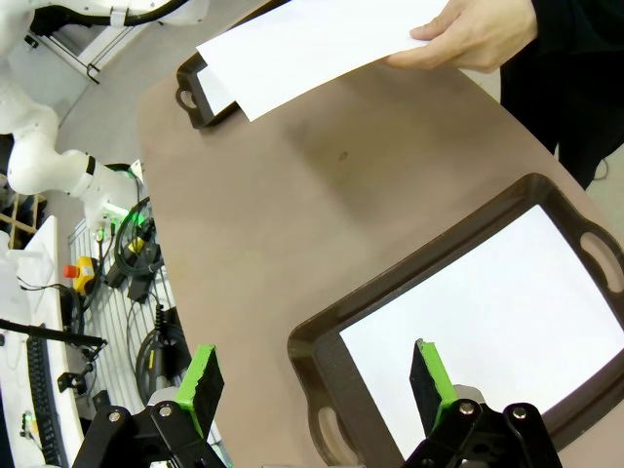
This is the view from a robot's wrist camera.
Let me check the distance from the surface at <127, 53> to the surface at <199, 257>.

About 3958 millimeters.

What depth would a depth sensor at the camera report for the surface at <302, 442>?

About 400 millimeters.

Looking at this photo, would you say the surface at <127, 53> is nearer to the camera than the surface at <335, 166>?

Nope.

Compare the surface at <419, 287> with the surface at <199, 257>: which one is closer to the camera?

The surface at <419, 287>.

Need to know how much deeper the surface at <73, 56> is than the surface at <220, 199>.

About 2370 millimeters.

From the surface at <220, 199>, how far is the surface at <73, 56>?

About 4103 millimeters.

